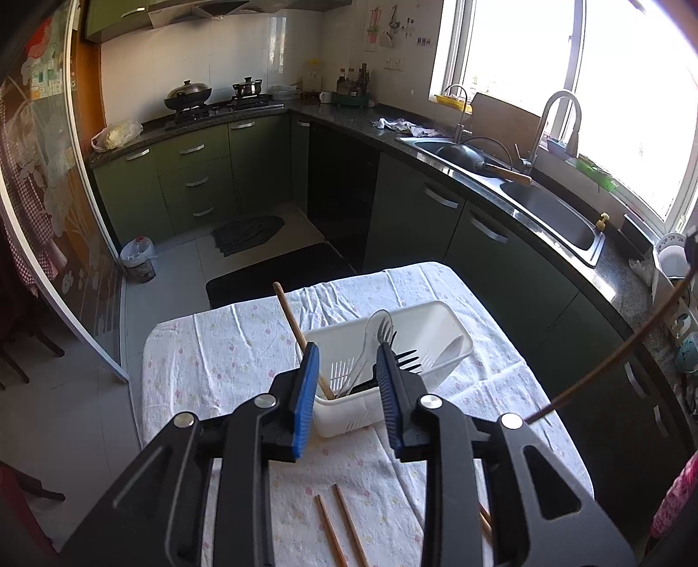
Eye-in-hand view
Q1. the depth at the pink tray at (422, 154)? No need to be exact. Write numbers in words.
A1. Not in view.

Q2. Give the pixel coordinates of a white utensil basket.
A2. (441, 325)

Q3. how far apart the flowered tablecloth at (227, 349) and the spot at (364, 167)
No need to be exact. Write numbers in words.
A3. Ninety-three centimetres.

